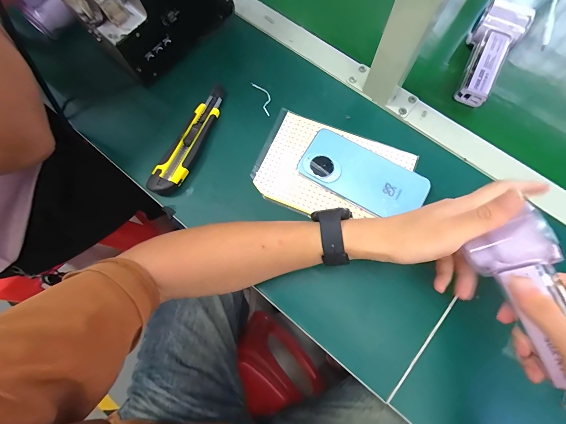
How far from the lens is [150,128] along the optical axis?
502mm

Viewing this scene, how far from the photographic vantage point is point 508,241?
0.244 meters

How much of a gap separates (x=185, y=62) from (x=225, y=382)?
20.75 inches

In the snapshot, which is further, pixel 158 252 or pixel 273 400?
pixel 273 400

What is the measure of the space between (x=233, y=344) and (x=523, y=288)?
1.432ft

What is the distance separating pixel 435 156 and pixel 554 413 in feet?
1.018

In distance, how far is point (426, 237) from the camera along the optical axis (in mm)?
239

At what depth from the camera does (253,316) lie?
920 mm

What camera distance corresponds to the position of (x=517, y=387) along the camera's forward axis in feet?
1.061

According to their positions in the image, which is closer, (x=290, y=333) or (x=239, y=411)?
(x=239, y=411)

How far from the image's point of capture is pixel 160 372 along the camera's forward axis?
17.63 inches

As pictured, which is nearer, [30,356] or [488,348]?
[30,356]

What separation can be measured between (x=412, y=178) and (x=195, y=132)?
0.294 meters

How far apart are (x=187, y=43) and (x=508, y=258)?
1.559ft

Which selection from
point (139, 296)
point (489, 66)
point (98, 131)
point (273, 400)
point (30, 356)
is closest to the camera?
point (30, 356)

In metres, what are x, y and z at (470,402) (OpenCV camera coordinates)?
(0.227, 0.231, 0.342)

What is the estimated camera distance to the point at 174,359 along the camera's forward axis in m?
0.454

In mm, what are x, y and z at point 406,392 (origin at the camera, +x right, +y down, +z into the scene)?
(159, 234, 366)

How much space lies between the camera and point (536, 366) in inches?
9.36

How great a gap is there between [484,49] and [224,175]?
398mm

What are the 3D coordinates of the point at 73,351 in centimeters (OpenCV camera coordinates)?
(-15.8, 10.5, 21.3)

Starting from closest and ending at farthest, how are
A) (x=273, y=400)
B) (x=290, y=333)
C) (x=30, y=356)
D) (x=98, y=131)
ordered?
(x=30, y=356) → (x=98, y=131) → (x=273, y=400) → (x=290, y=333)

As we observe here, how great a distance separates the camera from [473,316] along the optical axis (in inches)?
13.73
